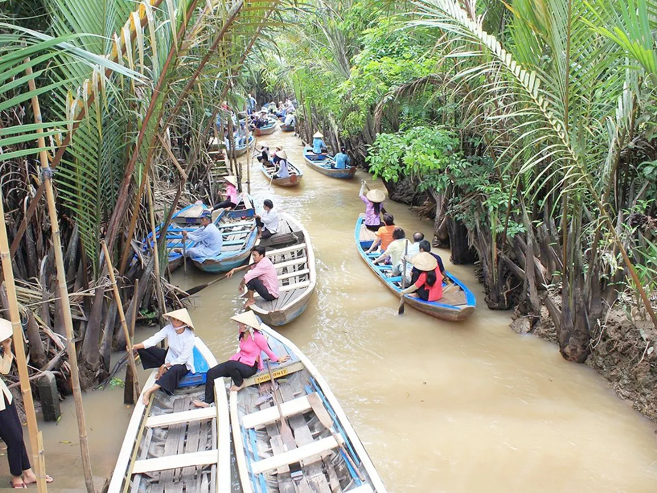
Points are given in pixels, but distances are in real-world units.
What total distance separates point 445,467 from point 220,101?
4.17 m

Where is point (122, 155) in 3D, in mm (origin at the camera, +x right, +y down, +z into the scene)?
(-2029, -893, 5100)

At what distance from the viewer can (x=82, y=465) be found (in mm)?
4364

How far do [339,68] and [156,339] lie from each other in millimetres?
9811

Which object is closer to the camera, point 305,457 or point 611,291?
point 305,457

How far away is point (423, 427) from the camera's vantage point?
17.1 ft

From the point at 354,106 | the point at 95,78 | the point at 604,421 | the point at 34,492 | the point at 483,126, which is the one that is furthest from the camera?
the point at 354,106

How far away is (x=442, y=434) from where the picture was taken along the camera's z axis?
511 centimetres

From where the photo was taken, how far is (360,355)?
662 centimetres

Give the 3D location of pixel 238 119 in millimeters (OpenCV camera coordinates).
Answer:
(-1844, -2587, 10612)

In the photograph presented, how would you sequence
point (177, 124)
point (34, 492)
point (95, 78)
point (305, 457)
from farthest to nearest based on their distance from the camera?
1. point (177, 124)
2. point (305, 457)
3. point (34, 492)
4. point (95, 78)

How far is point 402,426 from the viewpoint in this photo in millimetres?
5248

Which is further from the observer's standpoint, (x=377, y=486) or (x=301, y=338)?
(x=301, y=338)

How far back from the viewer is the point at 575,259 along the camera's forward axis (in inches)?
220

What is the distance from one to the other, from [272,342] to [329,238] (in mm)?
5646

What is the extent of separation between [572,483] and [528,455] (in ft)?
1.36

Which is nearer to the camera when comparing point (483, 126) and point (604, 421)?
point (604, 421)

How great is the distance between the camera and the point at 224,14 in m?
4.03

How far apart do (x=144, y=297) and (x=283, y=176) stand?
9.40m

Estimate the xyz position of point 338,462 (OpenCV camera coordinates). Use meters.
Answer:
(0.08, 1.69, 4.12)

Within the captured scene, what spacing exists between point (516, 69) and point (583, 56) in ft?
2.30

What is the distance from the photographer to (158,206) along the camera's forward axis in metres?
8.72

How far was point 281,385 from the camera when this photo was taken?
16.9ft
